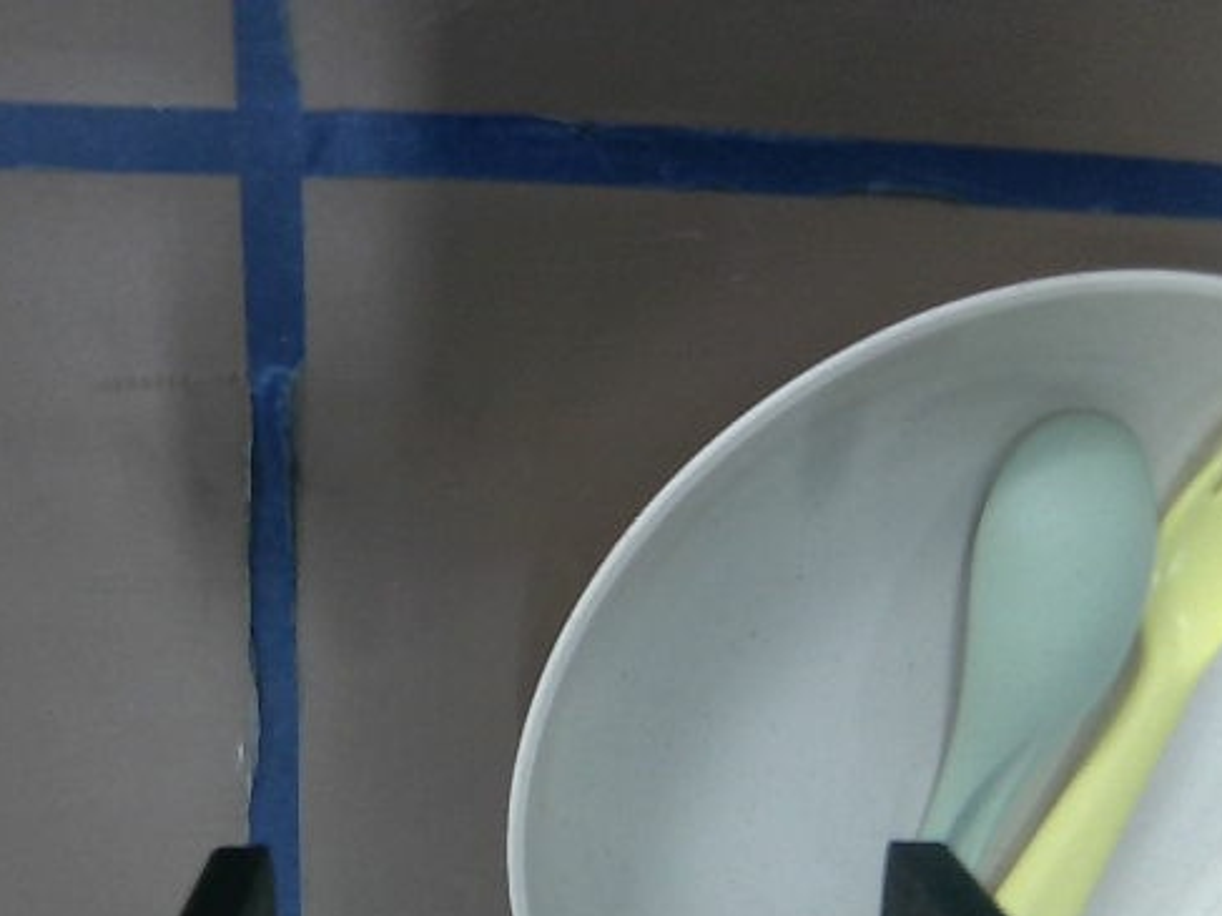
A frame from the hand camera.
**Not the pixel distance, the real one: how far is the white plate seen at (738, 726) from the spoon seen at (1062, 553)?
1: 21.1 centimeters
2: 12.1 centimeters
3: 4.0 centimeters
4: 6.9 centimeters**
4

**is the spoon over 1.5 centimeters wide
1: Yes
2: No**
1

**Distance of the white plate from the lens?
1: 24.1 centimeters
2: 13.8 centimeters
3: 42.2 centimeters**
1

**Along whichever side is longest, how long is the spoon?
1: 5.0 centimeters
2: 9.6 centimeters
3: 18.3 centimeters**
2

